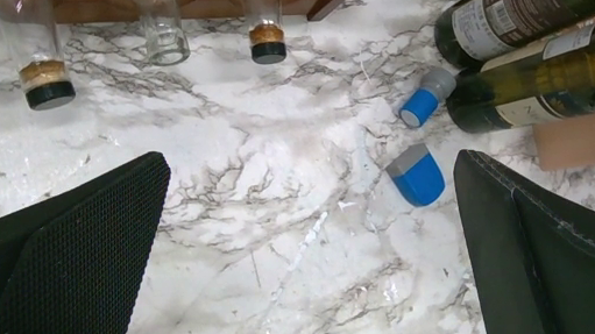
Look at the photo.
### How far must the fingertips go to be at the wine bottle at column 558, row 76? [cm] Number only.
34.2

